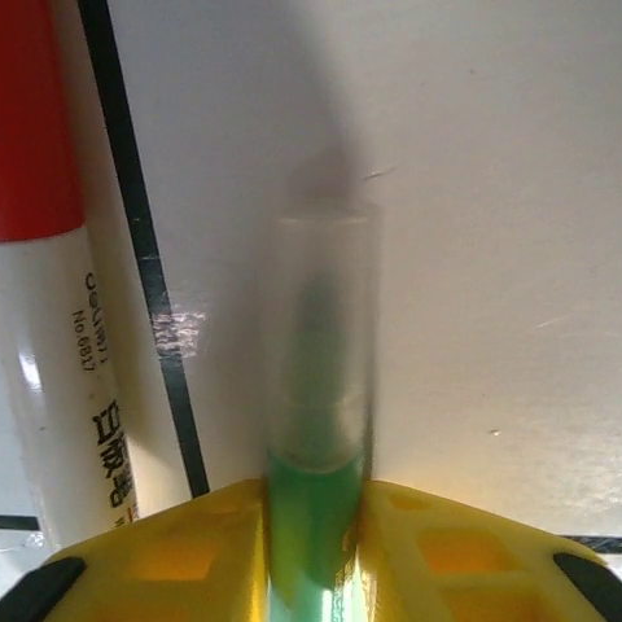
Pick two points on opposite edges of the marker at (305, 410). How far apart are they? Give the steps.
Physical size ≈ 1.7 cm
Endpoints: (264, 410), (367, 412)
Size in pixels = √((367 − 264)² + (412 − 410)²) = 103 px
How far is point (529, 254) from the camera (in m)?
0.07
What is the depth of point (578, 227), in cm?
6.7
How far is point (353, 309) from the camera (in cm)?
7.6
